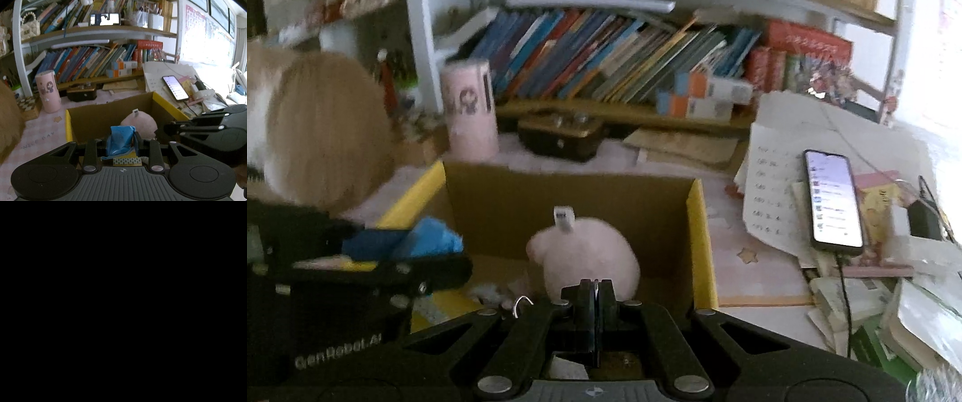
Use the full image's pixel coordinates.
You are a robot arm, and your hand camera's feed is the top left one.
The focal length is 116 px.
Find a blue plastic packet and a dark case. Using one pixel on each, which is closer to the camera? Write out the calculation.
Blue plastic packet: at (121, 134), depth ≈ 13.9 cm
Dark case: at (81, 92), depth ≈ 47.2 cm
Comparison: 13.9 < 47.2
Closer to the camera: blue plastic packet
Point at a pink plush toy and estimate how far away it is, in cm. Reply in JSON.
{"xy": [140, 123], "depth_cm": 23.9}
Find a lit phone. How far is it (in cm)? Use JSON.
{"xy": [175, 88], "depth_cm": 49.2}
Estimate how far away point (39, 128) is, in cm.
33.4
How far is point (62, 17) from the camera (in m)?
0.38
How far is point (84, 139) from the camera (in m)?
0.31
